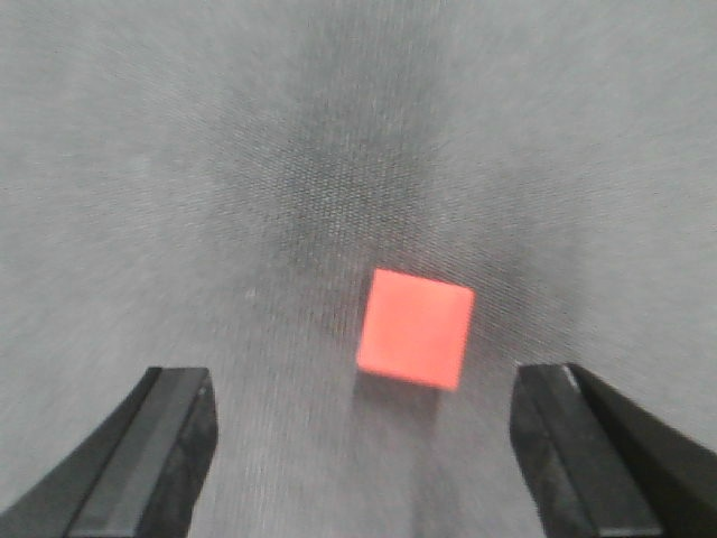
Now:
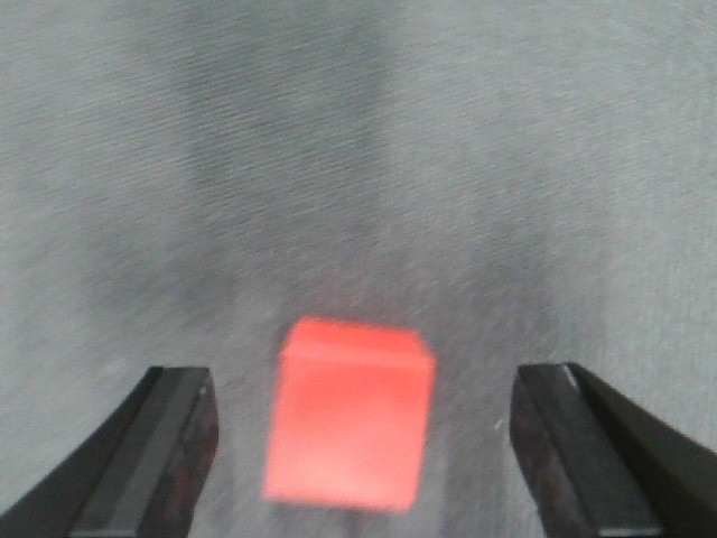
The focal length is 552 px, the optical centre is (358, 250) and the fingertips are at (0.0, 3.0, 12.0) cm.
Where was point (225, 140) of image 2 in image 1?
[337, 150]
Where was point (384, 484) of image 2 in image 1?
[435, 372]
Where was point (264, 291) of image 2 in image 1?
[358, 252]
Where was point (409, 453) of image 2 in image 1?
[454, 354]
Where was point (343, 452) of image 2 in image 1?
[409, 347]
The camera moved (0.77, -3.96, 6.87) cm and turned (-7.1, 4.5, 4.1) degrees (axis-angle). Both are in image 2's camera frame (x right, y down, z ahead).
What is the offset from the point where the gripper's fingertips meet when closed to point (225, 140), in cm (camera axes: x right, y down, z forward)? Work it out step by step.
Same point in image 1: (337, 150)
Lens distortion: small
Corrected for the turn = (337, 150) rotated by (7.1, -4.5, -4.1) degrees = (282, 80)
Shift in y = 80 - 140 = -60 px
Pixels from centre = 80 - 250 = -170 px
Depth = (focal length * move down - pixels from centre * move ahead) / shift = (552 * (-3.96) - (-170) * 6.87) / (-60) = (-2185.92 - (-1167.9)) / (-60) = -1018.02 / (-60) = 17.0 cm
Right of the camera = (x - centre x) * depth / focal length = (225 - 358) * 17.0 / 552 = -4.1 cm
Down from the camera = (y - centre y) * depth / focal length = (140 - 250) * 17.0 / 552 = -3.4 cm
Offset = (right, down, depth) - fingertips = (-4.1, -3.4, 17.0) - (0.0, 3.0, 12.0) = (-4.1, -6.4, 5.0) cm
Would the fingertips close on that exact spot? no
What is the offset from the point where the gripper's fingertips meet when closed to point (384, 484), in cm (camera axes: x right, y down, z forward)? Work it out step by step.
Same point in image 1: (435, 372)
Lens distortion: small
Corrected for the turn = (435, 372) rotated by (7.1, -4.5, -4.1) degrees = (396, 297)
Shift in y = 297 - 484 = -187 px
Pixels from centre = 297 - 250 = 47 px
Depth = (focal length * move down - pixels from centre * move ahead) / shift = (552 * (-3.96) - 47 * 6.87) / (-187) = (-2185.92 - 322.89) / (-187) = -2508.81 / (-187) = 13.4 cm
Right of the camera = (x - centre x) * depth / focal length = (384 - 358) * 13.4 / 552 = 0.6 cm
Down from the camera = (y - centre y) * depth / focal length = (484 - 250) * 13.4 / 552 = 5.7 cm
Offset = (right, down, depth) - fingertips = (0.6, 5.7, 13.4) - (0.0, 3.0, 12.0) = (0.6, 2.7, 1.4) cm
Would the fingertips close on that exact spot? no
